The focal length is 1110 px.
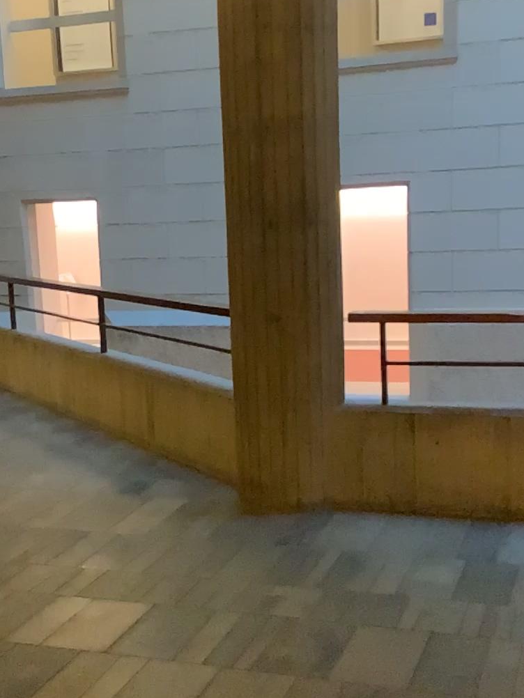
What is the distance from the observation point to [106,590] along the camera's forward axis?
4217mm

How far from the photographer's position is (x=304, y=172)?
4.99 m

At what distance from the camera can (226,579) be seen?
170 inches

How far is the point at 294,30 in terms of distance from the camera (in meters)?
4.89

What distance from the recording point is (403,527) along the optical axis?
4.92 metres
